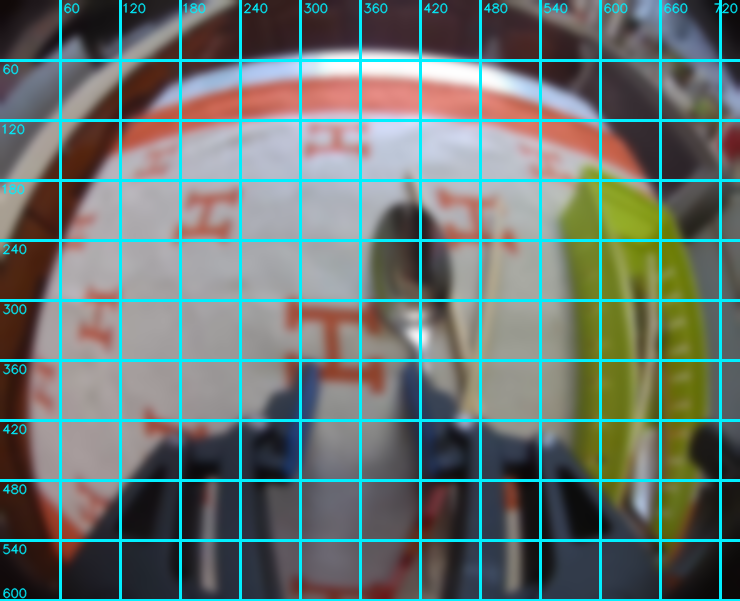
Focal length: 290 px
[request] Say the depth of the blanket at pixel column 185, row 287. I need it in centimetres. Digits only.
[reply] 15
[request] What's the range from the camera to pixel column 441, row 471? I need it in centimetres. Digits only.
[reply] 6
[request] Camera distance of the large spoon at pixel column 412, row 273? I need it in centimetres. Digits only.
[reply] 13
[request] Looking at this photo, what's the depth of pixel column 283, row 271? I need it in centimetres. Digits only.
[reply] 15
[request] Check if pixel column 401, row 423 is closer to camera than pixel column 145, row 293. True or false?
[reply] True.
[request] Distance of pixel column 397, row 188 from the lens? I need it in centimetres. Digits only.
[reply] 17
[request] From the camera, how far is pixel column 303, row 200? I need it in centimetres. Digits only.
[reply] 17
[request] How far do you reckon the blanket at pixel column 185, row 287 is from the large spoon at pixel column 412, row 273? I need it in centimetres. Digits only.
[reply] 13
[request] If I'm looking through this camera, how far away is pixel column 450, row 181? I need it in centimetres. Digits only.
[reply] 17
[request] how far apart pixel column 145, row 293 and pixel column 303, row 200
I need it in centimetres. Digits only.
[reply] 12
